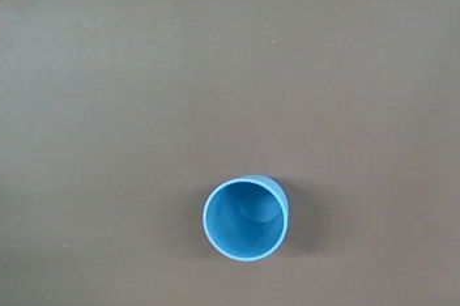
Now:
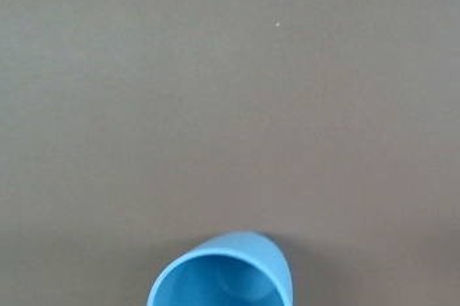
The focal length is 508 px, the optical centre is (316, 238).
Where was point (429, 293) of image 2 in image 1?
[379, 214]
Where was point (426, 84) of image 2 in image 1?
[371, 75]
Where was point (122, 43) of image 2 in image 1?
[174, 56]
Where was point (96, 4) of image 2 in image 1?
[157, 31]
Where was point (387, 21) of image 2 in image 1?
[344, 36]
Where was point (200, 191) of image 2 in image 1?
[227, 150]
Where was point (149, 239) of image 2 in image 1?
[194, 184]
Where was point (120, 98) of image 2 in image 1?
[174, 91]
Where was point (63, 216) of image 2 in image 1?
[138, 170]
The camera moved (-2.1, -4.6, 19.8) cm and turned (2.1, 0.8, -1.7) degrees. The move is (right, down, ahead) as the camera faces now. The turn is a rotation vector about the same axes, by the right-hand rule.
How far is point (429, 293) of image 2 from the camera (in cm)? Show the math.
In image 1: (379, 214)
Lens distortion: small
With the camera's turn undone = (379, 214) rotated by (-2.1, -0.8, 1.7) degrees = (372, 234)
Parallax in y = 234 - 293 = -59 px
Pixels from centre = 234 - 238 = -4 px
Depth = (focal length × move down - pixels from centre × move ahead) / parallax = (508 × (-4.6) - (-4) × 19.8) / (-59) = (-2336.8 - (-79.2)) / (-59) = -2257.6 / (-59) = 38.3 cm
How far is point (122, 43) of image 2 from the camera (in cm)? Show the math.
In image 1: (174, 56)
Lens distortion: small
With the camera's turn undone = (174, 56) rotated by (-2.1, -0.8, 1.7) degrees = (173, 72)
Parallax in x = 173 - 122 = 51 px
Pixels from centre = 173 - 316 = -143 px
Depth = (focal length × move right - pixels from centre × move ahead) / parallax = (508 × (-2.1) - (-143) × 19.8) / 51 = (-1066.8 - (-2831.4)) / 51 = 1764.6 / 51 = 34.6 cm
